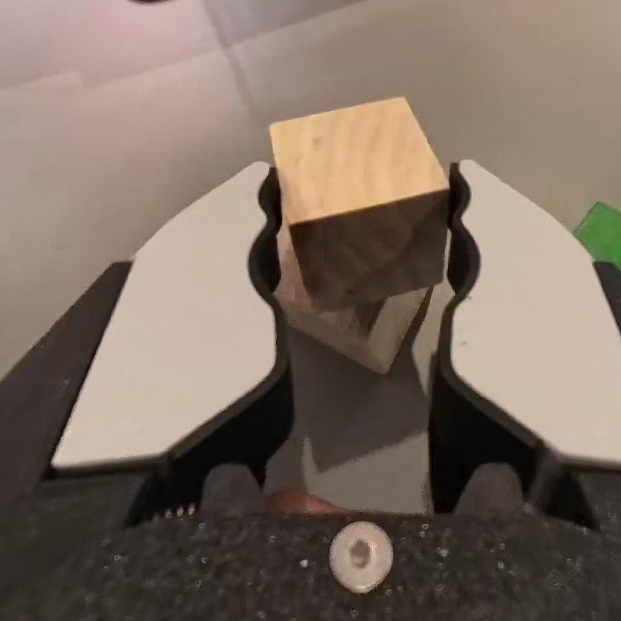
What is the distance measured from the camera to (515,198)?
102mm

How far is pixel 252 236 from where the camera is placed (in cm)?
9.9

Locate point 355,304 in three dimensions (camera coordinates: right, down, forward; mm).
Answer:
(13, -3, 143)

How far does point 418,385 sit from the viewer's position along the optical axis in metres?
0.195

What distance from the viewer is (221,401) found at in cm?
7.3

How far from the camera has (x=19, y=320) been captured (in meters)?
0.247

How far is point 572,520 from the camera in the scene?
0.065 meters

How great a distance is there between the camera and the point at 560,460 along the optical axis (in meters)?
0.063

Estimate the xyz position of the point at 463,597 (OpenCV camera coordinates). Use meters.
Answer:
(0.014, 0.025, 0.052)

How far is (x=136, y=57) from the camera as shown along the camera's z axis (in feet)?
0.960

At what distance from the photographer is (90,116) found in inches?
11.17
